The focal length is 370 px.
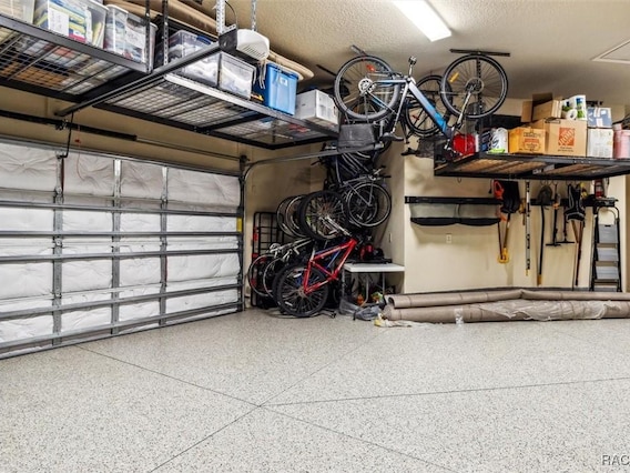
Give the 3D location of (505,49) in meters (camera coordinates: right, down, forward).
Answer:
(2.13, -2.09, 4.05)

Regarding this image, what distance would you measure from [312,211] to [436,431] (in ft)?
12.0

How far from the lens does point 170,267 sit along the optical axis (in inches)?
182

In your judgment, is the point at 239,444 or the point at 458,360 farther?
the point at 458,360

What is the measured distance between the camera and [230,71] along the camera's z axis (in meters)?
3.26

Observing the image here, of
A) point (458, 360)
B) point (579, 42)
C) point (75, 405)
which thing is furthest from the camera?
point (579, 42)

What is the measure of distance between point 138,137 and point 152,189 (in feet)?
2.03

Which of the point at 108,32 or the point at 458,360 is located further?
the point at 458,360

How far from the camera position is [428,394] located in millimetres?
2548

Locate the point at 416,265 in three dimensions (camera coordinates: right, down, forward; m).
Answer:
(1.45, 0.42, 5.20)

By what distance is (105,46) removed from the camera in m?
2.61

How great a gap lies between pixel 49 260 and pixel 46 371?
3.68 ft

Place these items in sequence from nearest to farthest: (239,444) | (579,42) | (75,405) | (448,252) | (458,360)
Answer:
1. (239,444)
2. (75,405)
3. (458,360)
4. (579,42)
5. (448,252)

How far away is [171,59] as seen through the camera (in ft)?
9.82

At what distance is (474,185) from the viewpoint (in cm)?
536

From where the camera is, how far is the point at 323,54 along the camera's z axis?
4276 millimetres

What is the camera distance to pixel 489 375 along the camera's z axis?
9.46 feet

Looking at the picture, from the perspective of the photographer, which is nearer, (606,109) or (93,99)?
(93,99)

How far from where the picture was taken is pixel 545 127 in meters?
4.19

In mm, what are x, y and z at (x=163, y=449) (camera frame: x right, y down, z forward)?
(-773, 1087, 1916)

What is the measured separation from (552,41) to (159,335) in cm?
533

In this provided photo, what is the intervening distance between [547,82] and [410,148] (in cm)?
199

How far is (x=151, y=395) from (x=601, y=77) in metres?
6.18
